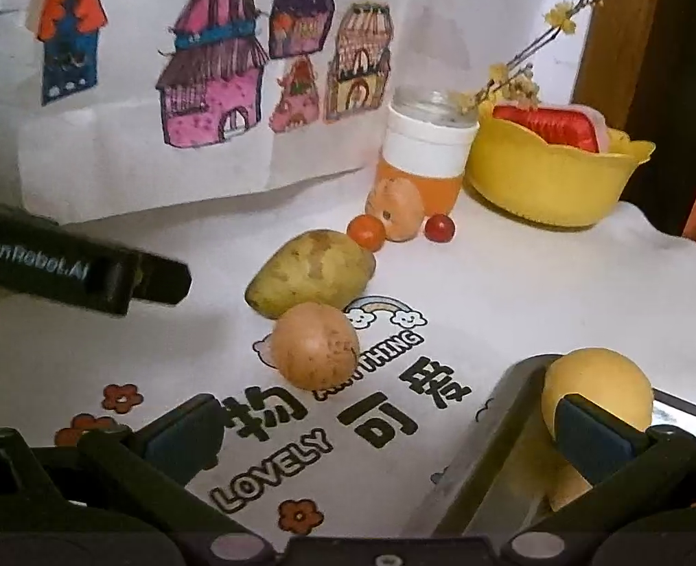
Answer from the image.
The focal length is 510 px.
Would you say the yellow fruit @ x=600, y=386 is behind the spot at x=335, y=411, depth-wise, from the camera's view? (yes/no)
Answer: no
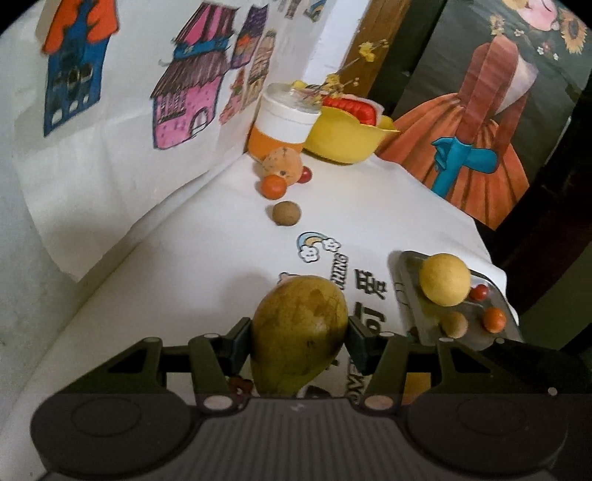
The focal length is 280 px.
Would you say the yellow bowl @ x=348, y=139 is behind the small tan fruit @ x=454, y=325, depth-wise, from the camera's view? (yes/no)
Answer: yes
